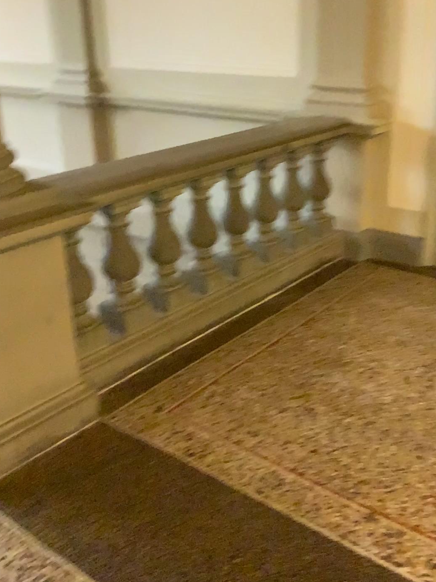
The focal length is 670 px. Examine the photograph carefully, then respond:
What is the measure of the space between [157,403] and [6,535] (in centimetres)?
84

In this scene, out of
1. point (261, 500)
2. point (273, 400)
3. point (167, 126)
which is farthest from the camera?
point (167, 126)

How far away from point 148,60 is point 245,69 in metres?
0.80

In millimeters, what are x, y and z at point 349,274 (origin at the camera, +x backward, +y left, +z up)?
(-4077, -809, 102)

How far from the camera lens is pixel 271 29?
4.38m

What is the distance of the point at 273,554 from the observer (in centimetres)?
205

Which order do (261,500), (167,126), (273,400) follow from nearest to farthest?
(261,500) < (273,400) < (167,126)

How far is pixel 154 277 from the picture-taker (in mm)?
3311

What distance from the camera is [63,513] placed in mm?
2264

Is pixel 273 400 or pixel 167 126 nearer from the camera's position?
pixel 273 400

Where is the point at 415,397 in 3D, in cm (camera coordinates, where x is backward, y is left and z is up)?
(-280, -83, -45)

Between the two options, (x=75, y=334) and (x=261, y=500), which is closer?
(x=261, y=500)

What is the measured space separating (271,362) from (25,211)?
1.40m

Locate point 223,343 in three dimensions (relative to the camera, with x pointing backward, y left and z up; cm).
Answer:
(-332, -3, -26)

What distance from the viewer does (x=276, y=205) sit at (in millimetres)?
3940

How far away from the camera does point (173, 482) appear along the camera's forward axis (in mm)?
2377

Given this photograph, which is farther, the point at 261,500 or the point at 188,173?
the point at 188,173

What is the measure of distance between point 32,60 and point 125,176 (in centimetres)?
65

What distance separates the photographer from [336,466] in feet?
7.93

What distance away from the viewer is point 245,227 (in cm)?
373

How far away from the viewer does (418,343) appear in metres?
3.22

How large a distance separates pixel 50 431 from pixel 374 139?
2.64 m

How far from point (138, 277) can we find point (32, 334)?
0.88 m
